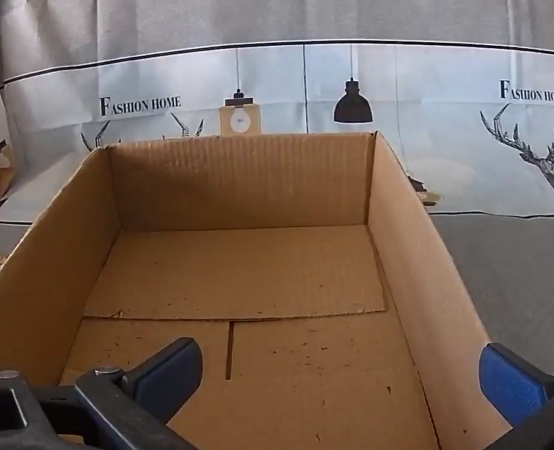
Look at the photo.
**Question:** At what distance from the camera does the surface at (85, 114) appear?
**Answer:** Roughly 65.4 centimetres

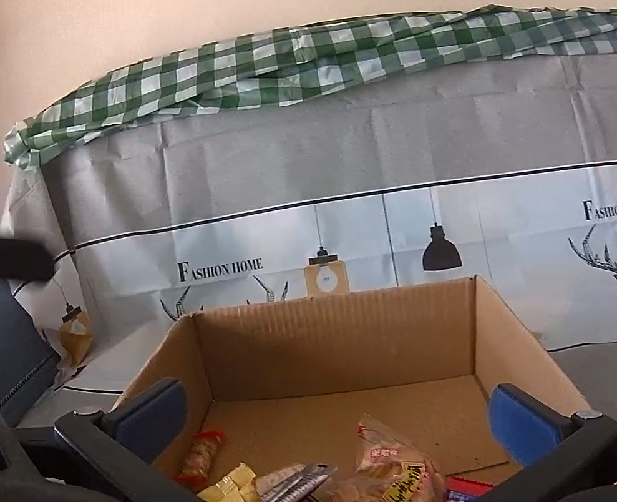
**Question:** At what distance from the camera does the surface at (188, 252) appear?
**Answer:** Roughly 69.3 centimetres

